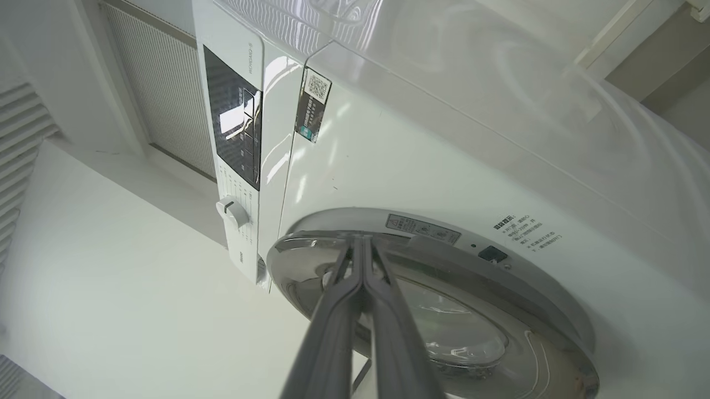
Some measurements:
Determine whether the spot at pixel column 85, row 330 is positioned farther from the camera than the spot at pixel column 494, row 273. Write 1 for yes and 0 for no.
1
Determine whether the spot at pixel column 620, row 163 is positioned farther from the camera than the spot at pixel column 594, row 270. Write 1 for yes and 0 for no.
1
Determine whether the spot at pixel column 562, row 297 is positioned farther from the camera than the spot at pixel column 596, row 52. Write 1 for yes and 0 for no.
0
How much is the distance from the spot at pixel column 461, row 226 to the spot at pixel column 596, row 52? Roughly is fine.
85 centimetres
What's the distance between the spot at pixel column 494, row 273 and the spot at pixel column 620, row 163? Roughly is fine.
17 centimetres
